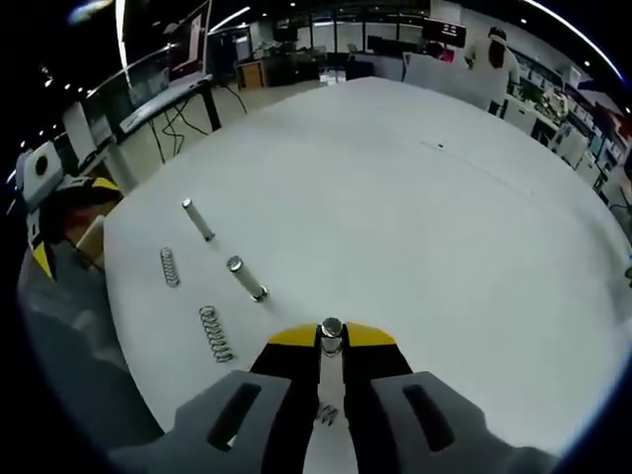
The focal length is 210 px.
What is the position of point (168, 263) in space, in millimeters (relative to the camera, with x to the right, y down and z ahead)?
(-191, 35, 201)

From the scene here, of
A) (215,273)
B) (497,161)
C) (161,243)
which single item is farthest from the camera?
(497,161)

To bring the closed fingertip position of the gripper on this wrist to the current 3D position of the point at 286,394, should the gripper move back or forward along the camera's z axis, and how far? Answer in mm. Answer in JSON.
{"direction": "back", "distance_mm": 76}

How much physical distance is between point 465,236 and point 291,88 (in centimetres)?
446.2

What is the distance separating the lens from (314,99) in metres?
0.547

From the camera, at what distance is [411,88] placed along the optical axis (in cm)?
70.3

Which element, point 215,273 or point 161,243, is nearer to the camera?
point 215,273

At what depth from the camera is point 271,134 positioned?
1.272ft

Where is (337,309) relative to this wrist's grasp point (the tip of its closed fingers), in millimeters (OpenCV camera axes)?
(6, 1, 41)

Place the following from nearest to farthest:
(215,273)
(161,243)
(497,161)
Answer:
(215,273) → (161,243) → (497,161)

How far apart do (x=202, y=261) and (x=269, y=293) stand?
92 millimetres

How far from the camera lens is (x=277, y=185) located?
0.902 feet

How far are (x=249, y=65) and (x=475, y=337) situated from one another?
5.086 meters

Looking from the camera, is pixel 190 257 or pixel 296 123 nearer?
pixel 190 257

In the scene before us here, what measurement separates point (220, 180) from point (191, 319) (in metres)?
0.221

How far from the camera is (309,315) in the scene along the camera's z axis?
0.164m

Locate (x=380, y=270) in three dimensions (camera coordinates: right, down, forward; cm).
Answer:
(5.1, 3.3, 18.7)

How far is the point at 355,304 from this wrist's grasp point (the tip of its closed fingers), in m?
0.048

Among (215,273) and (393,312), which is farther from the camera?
(215,273)

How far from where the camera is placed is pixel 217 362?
0.136 meters

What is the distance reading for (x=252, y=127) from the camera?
0.429m

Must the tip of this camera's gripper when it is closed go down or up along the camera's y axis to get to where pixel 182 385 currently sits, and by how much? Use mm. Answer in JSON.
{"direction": "down", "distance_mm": 75}

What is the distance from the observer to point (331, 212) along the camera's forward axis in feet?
0.774

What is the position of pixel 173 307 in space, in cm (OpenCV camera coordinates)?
(-15.9, 7.7, 16.7)

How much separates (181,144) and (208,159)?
2483 mm

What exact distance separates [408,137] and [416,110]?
9.19 inches

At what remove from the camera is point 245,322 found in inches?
6.32
